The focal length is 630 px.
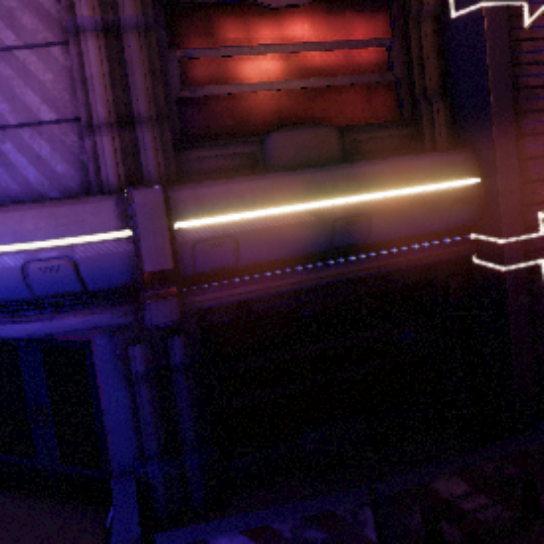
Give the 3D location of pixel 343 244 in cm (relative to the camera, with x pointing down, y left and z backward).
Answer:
(-44, -107, -904)

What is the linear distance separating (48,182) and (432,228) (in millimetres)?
5420

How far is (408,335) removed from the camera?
35.1ft

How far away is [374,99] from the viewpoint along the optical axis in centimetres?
981

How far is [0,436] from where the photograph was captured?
37.4 feet

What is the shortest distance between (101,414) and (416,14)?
764cm

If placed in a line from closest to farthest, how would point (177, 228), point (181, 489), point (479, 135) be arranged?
point (177, 228)
point (479, 135)
point (181, 489)

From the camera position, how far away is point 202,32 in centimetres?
904

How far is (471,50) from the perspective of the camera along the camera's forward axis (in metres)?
8.73

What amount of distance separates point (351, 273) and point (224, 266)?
187 cm

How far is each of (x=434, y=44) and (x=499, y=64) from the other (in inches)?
52.6

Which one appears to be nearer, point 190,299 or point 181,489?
point 190,299

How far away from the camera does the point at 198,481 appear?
9.61 meters

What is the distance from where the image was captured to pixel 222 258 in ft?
28.1

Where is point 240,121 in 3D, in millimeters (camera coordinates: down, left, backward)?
(-2282, 420, -9398)

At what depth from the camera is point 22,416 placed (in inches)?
432

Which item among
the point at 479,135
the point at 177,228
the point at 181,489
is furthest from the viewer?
the point at 181,489

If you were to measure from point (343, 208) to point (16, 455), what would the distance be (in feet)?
22.2

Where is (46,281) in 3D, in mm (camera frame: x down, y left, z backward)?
(54, 2656, -8228)

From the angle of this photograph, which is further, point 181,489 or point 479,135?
point 181,489

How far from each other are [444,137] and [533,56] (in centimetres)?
180

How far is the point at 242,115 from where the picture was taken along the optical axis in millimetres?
9391
